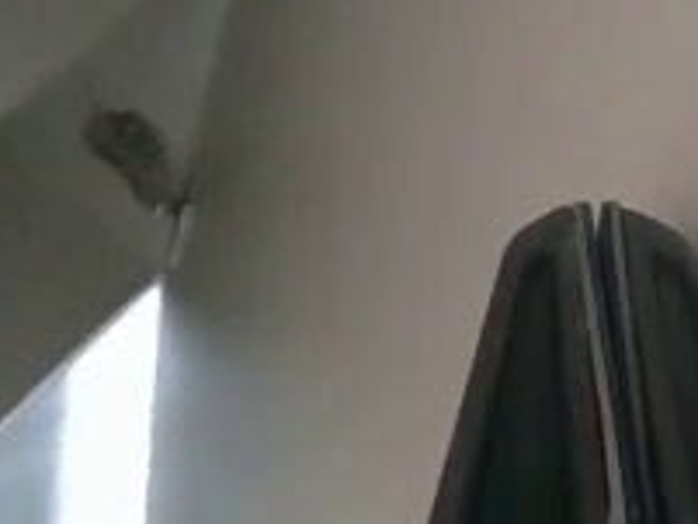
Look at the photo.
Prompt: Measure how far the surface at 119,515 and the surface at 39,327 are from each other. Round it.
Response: 15cm

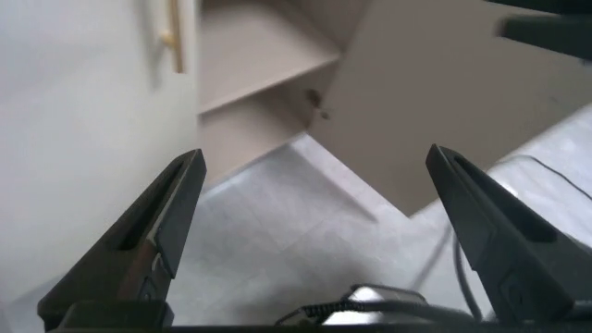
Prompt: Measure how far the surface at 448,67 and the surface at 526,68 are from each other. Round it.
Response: 12cm

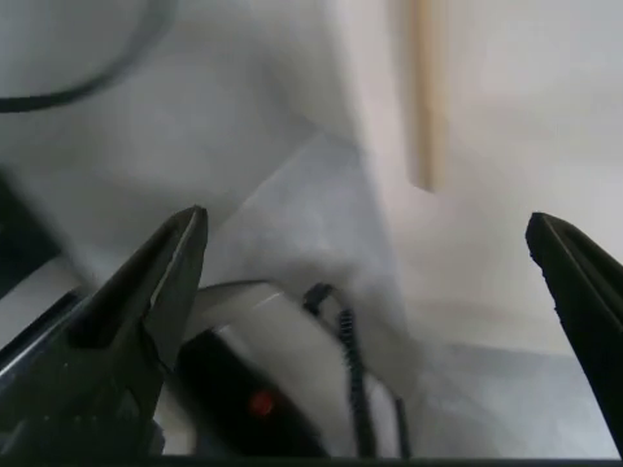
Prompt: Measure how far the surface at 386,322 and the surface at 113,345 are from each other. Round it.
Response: 71cm

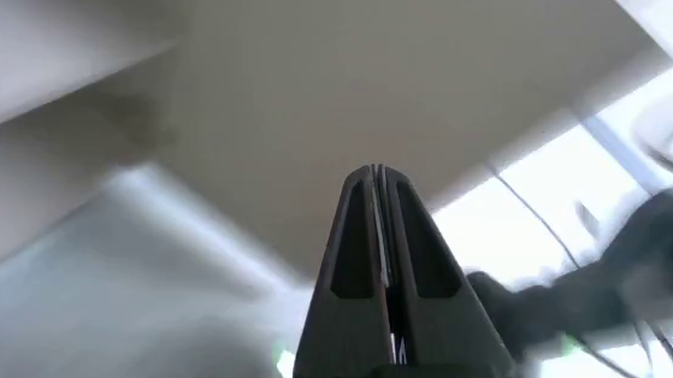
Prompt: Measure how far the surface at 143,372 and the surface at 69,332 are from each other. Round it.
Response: 13cm

